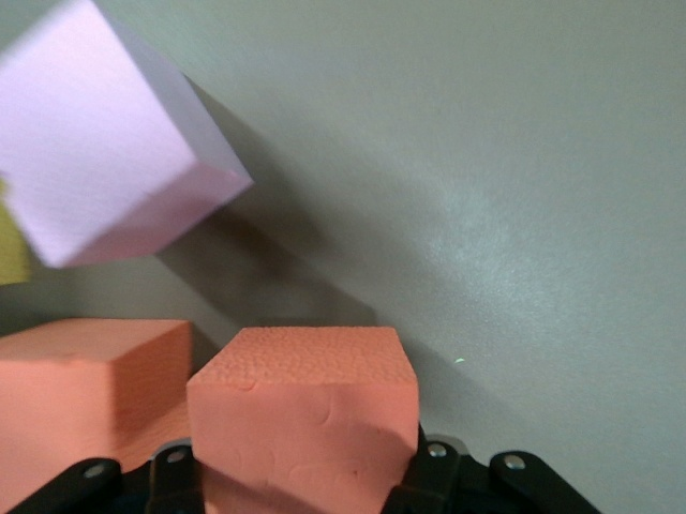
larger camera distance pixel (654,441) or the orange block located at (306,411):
Pixel (654,441)
